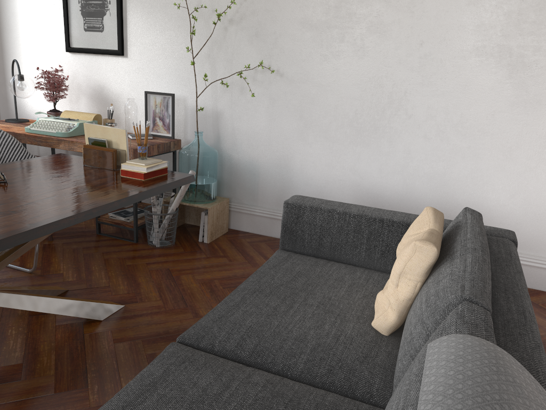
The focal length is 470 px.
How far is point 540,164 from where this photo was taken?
124 inches

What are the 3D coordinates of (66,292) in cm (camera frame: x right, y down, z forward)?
(-124, 46, 285)

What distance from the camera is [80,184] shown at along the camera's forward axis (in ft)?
7.76

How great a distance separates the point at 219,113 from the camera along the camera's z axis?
395cm

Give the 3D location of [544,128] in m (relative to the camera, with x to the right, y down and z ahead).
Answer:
(1.78, -0.57, 3.10)

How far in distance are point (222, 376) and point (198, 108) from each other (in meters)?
2.88

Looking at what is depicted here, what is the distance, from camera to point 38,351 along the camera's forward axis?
2.27 metres

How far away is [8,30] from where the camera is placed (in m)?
4.57

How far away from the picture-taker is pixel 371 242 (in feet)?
8.48

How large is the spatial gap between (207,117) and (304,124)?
2.84 feet

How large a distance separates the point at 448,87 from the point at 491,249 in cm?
152

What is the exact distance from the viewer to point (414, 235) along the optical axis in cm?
198

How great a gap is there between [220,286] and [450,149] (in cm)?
187

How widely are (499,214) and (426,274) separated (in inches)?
73.6

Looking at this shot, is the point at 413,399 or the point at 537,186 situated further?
the point at 537,186

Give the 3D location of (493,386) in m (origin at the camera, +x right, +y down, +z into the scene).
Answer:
(0.44, 0.34, 0.94)

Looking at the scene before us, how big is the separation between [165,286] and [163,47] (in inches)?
83.8

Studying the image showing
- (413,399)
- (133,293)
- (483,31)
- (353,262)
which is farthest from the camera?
(483,31)

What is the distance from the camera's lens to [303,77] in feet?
11.8

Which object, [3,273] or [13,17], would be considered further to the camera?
[13,17]

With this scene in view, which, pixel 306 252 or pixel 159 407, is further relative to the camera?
pixel 306 252

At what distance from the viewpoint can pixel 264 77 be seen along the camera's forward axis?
12.2 ft

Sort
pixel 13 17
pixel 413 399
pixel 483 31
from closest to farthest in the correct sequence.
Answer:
pixel 413 399, pixel 483 31, pixel 13 17
